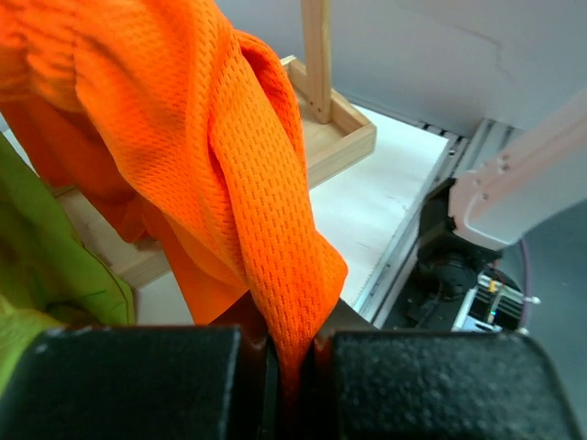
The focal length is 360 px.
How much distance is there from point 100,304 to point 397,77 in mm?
573

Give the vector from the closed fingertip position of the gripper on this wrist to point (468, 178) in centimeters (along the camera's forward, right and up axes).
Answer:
(16.5, 15.3, 5.7)

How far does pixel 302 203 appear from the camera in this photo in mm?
81

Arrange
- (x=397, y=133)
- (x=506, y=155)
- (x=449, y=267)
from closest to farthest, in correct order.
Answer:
(x=506, y=155) < (x=449, y=267) < (x=397, y=133)

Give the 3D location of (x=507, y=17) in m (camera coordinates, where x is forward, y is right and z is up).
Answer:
(0.470, 0.279, 0.272)

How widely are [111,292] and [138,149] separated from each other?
14.10 inches

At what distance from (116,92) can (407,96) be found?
620mm

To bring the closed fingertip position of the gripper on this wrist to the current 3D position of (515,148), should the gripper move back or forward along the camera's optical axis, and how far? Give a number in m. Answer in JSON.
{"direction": "forward", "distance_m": 0.115}

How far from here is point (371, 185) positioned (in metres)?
0.54

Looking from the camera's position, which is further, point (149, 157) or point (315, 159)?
point (315, 159)

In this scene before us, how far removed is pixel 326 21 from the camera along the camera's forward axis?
473 millimetres

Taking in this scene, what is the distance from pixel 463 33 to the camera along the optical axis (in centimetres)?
51.3

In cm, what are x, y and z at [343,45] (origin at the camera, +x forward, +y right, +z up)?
(63.8, 8.4, 31.8)

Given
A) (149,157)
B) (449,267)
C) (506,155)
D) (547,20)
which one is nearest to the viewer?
(149,157)

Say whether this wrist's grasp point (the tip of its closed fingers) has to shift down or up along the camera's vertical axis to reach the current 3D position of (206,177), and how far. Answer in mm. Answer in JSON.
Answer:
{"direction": "up", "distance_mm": 28}

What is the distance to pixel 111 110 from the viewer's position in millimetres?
103

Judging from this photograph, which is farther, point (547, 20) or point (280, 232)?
point (547, 20)

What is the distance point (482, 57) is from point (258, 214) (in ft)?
1.90

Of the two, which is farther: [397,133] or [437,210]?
[397,133]

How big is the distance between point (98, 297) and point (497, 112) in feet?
2.06

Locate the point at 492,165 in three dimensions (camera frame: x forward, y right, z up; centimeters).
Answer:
(28.6, 15.8, 4.6)

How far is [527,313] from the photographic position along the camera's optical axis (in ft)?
1.37

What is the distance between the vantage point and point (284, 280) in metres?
0.08

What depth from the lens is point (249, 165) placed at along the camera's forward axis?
7.9cm

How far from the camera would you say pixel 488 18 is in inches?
18.98

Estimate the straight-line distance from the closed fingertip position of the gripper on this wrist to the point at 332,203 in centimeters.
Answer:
38.5
